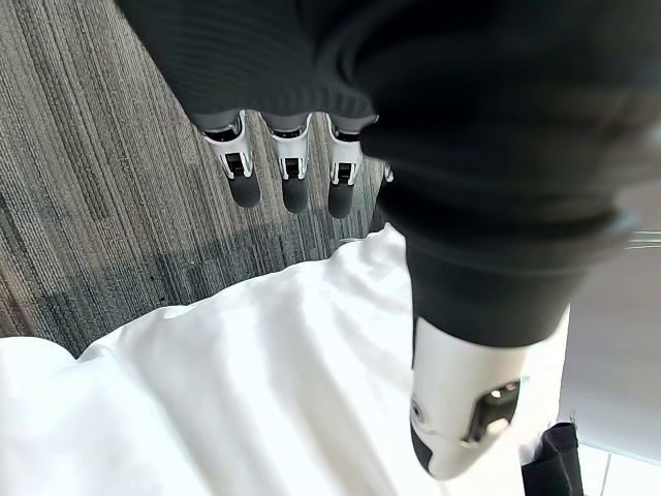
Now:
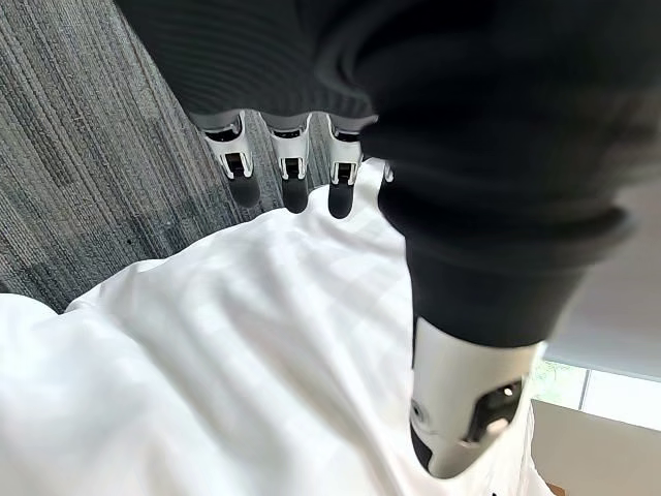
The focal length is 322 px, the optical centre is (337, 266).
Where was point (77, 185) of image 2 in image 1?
[112, 220]
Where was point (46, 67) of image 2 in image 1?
[103, 111]
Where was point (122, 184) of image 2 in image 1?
[155, 222]
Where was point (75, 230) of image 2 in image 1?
[102, 263]
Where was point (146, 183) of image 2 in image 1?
[177, 223]
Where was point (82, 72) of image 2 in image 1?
[134, 118]
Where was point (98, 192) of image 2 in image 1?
[131, 228]
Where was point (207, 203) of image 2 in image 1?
[232, 245]
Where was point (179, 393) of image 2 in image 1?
[195, 464]
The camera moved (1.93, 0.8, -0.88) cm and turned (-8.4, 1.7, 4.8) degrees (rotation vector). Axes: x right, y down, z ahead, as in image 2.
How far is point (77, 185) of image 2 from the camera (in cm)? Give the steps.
Match in image 1: (112, 220)
Lens distortion: small
Corrected for the turn = (112, 220) rotated by (8.4, -1.7, -4.8) degrees = (85, 190)
Disparity in x = 85 - 77 = 8 px, too small to triangulate
Depth by eye ~ 45.5 cm
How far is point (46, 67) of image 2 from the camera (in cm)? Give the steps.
Match in image 1: (103, 111)
Lens distortion: small
Corrected for the turn = (103, 111) rotated by (8.4, -1.7, -4.8) degrees = (52, 67)
Disparity in x = 52 - 46 = 6 px, too small to triangulate
Depth by eye ~ 41.2 cm
